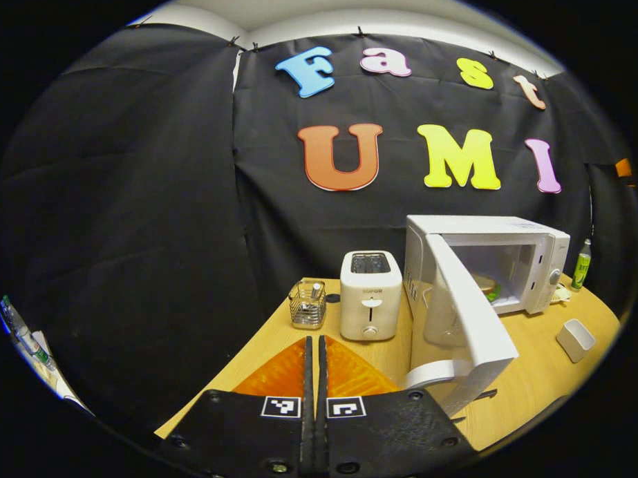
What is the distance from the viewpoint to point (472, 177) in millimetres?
677

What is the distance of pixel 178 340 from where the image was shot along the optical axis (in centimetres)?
55.9

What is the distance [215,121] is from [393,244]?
0.83 metres

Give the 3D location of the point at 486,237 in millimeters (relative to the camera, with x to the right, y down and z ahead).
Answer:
(322, -5, 336)

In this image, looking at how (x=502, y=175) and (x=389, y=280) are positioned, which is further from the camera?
(x=502, y=175)

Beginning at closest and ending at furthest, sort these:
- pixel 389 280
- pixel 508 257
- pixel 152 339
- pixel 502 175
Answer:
pixel 389 280 < pixel 508 257 < pixel 152 339 < pixel 502 175

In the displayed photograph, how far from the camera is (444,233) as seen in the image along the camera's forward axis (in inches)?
13.95

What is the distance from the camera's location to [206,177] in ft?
2.10

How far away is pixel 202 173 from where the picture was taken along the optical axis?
2.057ft

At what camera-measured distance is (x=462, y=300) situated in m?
0.14

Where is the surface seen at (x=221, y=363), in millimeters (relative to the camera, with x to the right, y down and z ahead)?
(-391, 560, 684)

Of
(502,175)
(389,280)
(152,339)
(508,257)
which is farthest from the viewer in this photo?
(502,175)

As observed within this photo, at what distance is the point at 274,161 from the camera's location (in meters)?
0.75

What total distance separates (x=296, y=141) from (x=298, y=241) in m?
0.42

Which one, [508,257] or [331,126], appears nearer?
[508,257]

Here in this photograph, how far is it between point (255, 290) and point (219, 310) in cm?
17.6

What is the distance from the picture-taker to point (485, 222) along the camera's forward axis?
0.44 metres

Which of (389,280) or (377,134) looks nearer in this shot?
(389,280)

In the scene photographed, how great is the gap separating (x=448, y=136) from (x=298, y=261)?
0.82m

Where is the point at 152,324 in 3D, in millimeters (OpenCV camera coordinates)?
(-522, 299, 492)

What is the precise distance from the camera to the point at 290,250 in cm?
82.2

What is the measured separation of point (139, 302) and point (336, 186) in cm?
78.6

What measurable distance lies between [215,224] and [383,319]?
0.60m
